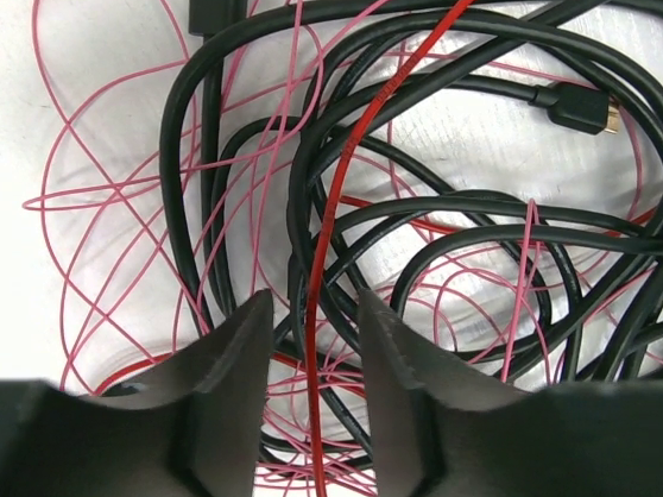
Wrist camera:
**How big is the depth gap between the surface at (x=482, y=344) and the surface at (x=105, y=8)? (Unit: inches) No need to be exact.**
It's 2 inches deeper.

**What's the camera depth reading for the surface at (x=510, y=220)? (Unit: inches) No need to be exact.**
It's 7 inches away.

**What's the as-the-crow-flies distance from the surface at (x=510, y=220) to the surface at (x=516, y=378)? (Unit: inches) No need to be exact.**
Around 3 inches.

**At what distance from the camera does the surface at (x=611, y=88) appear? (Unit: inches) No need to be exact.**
I'd estimate 7 inches.

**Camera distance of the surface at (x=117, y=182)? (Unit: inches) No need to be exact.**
About 7 inches.

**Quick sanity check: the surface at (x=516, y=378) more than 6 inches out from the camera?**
Yep

